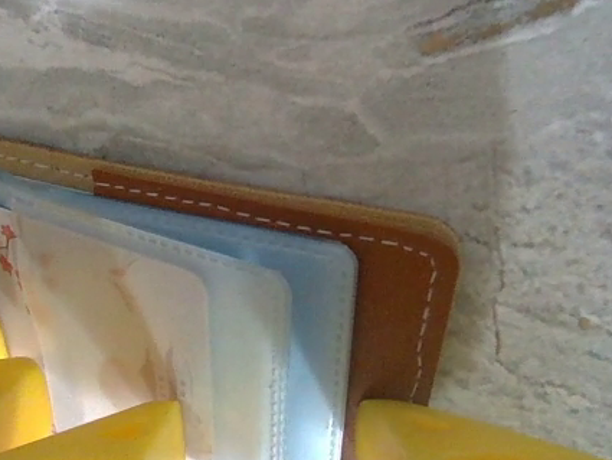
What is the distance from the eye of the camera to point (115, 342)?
3.73 inches

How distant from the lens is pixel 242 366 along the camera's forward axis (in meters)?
0.09

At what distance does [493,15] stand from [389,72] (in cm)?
1.4

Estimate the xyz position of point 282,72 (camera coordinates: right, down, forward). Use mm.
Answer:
(-3, -21, 76)

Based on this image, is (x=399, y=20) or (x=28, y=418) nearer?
(x=399, y=20)

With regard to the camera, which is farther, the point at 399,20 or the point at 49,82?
the point at 49,82

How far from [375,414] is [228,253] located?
33 millimetres

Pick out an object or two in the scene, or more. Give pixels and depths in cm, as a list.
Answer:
- leather cover (393,296): 8.1 cm

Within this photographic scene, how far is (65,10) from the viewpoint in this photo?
0.08 m

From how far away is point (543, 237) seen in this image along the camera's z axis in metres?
0.07

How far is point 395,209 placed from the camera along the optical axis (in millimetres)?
79

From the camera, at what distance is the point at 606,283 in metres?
0.07

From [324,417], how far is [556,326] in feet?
0.12

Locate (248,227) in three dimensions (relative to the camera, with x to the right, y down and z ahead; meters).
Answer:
(-0.009, 0.000, 0.083)

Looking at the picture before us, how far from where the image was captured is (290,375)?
3.44 inches

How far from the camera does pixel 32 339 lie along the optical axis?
104 mm

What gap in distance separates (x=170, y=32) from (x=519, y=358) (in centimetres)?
6.8
